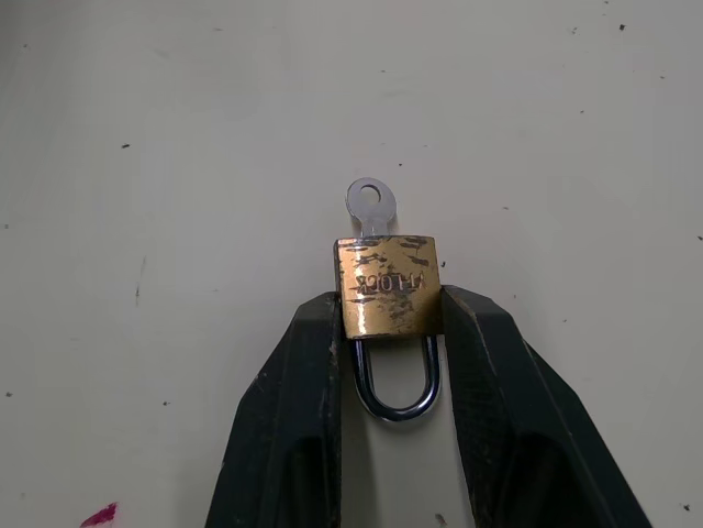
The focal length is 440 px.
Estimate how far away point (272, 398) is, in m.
0.067
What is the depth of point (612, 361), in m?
0.110
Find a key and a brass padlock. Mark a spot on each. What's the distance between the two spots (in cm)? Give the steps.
Key: pixel (370, 205), depth ≈ 11.1 cm
Brass padlock: pixel (390, 288), depth ≈ 9.9 cm
Gap in the image plane ≈ 2.1 cm
Depth gap = 11.1 - 9.9 = 1.2 cm
Total distance = √(gap in the image plane² + depth gap²) = √(2.1² + 1.2²) = 2.4 cm
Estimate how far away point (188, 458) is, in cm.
9.3
